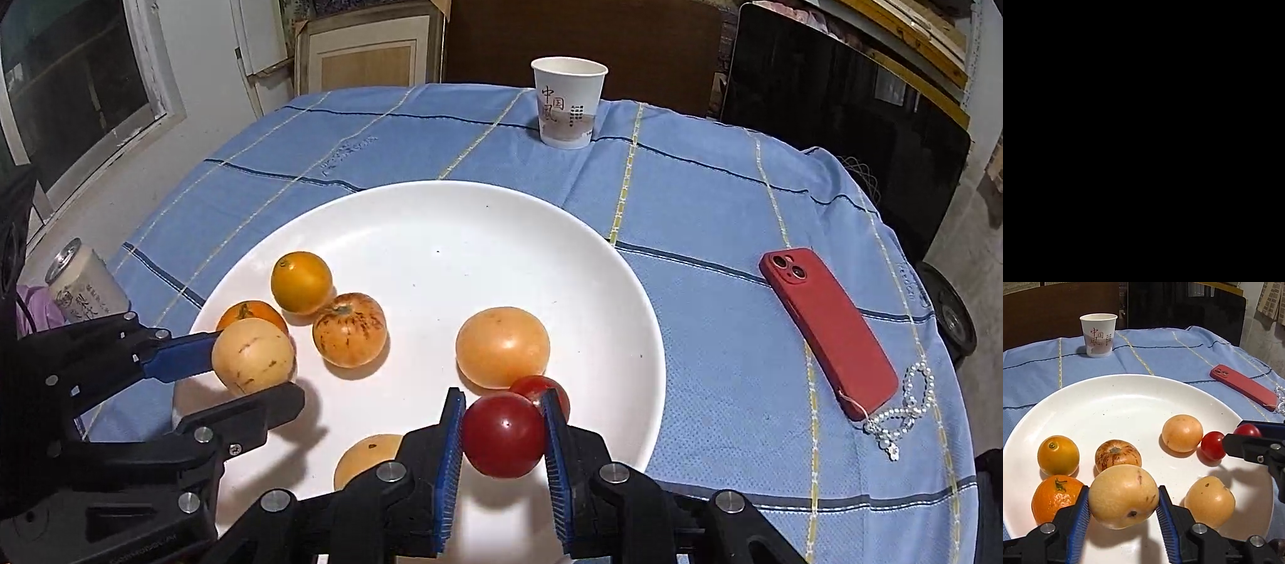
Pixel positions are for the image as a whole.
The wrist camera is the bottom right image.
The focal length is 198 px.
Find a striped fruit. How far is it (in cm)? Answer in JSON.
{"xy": [1118, 454], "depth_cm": 15.5}
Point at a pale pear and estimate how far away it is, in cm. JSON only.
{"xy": [1123, 496], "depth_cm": 9.7}
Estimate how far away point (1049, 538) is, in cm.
7.0
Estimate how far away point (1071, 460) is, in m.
0.16
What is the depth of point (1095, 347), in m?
0.35
